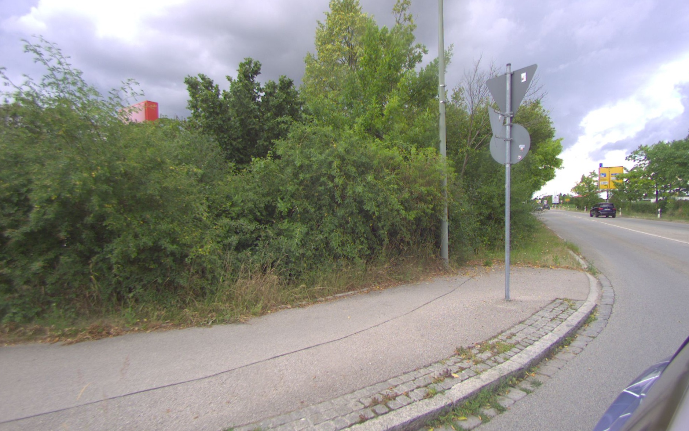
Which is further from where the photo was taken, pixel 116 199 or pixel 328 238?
pixel 328 238

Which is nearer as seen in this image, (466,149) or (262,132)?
(262,132)

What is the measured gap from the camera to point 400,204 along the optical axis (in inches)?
236

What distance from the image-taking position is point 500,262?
916 centimetres

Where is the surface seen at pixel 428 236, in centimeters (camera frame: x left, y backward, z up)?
(-193, -838, -45)

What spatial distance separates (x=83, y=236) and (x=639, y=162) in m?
49.4

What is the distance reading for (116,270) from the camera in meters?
4.66

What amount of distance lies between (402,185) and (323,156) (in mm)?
1859

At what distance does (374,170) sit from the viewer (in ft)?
23.5

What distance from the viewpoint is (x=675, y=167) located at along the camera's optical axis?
29.6m

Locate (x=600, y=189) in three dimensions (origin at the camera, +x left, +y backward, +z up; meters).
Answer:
(-50.19, -71.51, 4.93)

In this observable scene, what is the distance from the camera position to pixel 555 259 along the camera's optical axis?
8991 mm

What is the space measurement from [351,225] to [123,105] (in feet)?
11.5

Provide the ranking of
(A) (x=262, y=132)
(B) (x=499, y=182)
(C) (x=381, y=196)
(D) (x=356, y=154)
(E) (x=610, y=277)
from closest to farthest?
(C) (x=381, y=196), (D) (x=356, y=154), (E) (x=610, y=277), (A) (x=262, y=132), (B) (x=499, y=182)

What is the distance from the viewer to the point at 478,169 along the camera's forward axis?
464 inches

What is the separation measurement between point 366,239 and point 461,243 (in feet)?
10.4

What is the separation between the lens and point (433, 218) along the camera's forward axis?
27.3 ft

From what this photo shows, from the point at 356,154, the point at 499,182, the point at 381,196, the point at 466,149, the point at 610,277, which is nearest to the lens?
the point at 381,196

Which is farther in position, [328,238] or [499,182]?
[499,182]

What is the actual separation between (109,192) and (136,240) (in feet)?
1.94

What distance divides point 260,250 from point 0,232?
9.79 ft

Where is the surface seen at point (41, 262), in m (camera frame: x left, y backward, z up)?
(3.45, -4.14, -0.51)

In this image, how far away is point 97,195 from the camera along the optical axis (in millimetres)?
3885
